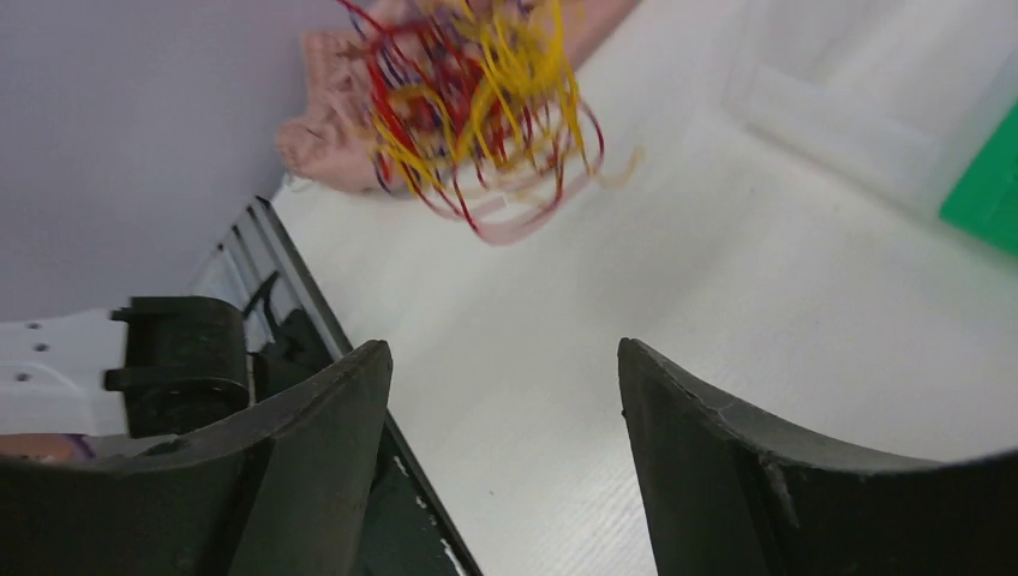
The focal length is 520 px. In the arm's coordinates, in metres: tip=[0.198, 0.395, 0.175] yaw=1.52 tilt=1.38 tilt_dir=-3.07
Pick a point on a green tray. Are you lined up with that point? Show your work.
Green tray: at (981, 207)
Spot straight below the gripper: (666, 436)
Error right in the image ~ 0.147 m
Error up in the image ~ 0.069 m
Image right, in the arm's axes = (cos(yaw), sin(yaw)) = (cos(1.52), sin(1.52)) = (0.051, 0.999)
Image up, in the arm's axes = (-sin(yaw), cos(yaw)) = (-0.999, 0.051)
Move = error right * image right + error up * image up = 0.147 * (0.051, 0.999) + 0.069 * (-0.999, 0.051) = (-0.061, 0.150) m
Target = tip + move = (0.198, 0.395) + (-0.061, 0.150) = (0.137, 0.545) m
Length of the move = sqrt((-0.061)**2 + 0.150**2) = 0.162 m
Lined up (within 0.02 m)? 0.162 >= 0.02, so no
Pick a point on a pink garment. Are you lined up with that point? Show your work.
Pink garment: at (323, 141)
Spot straight below the gripper: (666, 436)
Error right in the image ~ -0.263 m
Error up in the image ~ 0.284 m
Image right, in the arm's axes = (cos(yaw), sin(yaw)) = (cos(1.52), sin(1.52)) = (0.051, 0.999)
Image up, in the arm's axes = (-sin(yaw), cos(yaw)) = (-0.999, 0.051)
Move = error right * image right + error up * image up = -0.263 * (0.051, 0.999) + 0.284 * (-0.999, 0.051) = (-0.297, -0.248) m
Target = tip + move = (0.198, 0.395) + (-0.297, -0.248) = (-0.099, 0.147) m
Length of the move = sqrt((-0.297)**2 + (-0.248)**2) = 0.387 m
Lined up (within 0.02 m)? 0.387 >= 0.02, so no
